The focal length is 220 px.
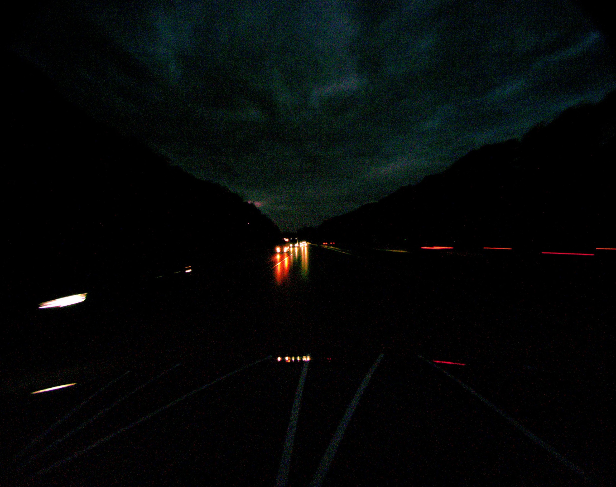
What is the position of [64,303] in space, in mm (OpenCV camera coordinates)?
(-4186, 981, 3707)

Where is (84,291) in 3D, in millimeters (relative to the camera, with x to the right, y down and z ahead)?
(-4244, 853, 4082)

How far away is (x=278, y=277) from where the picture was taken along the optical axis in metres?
10.6

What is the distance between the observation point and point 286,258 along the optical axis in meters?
23.4

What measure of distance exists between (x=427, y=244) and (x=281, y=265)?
37.0 m

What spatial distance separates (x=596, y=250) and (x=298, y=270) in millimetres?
17797

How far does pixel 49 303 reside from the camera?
146 inches

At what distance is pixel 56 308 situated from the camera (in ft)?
11.9

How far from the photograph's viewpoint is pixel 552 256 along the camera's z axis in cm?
1459

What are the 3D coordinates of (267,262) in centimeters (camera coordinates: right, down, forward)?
(-386, 149, 1983)

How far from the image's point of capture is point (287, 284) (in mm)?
8702

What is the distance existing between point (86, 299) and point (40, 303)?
631 millimetres

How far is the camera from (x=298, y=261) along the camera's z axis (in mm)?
19449

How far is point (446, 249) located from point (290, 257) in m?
15.4

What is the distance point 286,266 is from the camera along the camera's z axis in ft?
50.4

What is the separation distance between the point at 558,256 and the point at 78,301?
75.5 feet

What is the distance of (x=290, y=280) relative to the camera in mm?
9849
